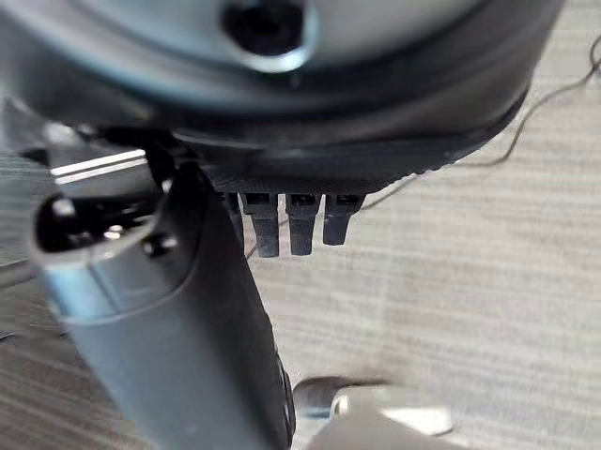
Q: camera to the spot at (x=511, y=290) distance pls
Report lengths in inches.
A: 21.7
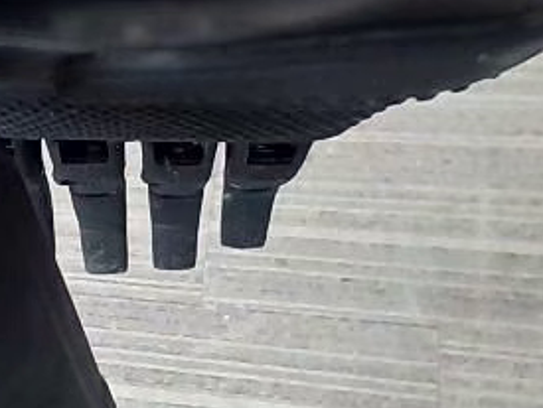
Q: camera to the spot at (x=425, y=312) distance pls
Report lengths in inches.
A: 25.7
